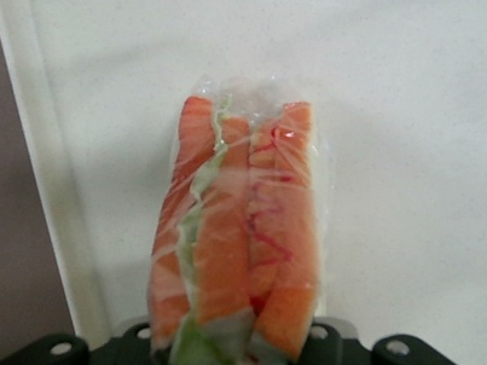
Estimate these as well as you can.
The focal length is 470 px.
<question>How far do the arm's fingertips sit from the sandwich seen at (236, 237)? Report lengths in cm.</question>
<answer>5.5 centimeters</answer>
